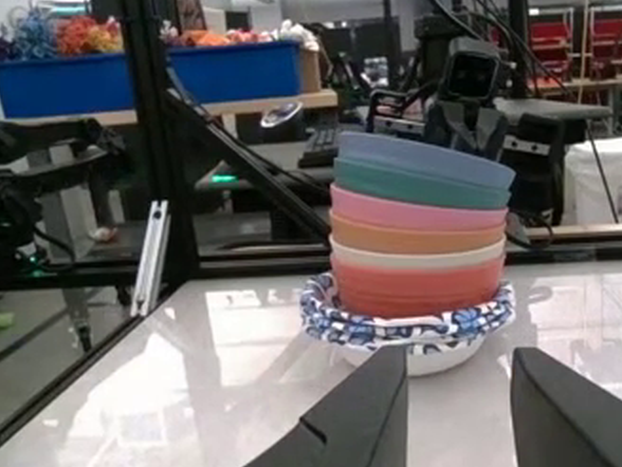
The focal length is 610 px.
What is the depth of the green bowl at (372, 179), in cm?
51.4
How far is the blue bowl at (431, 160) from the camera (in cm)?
51.4
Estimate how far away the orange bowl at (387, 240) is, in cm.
51.9
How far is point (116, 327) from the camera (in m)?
0.702
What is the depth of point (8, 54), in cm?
257.4
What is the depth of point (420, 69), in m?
0.669
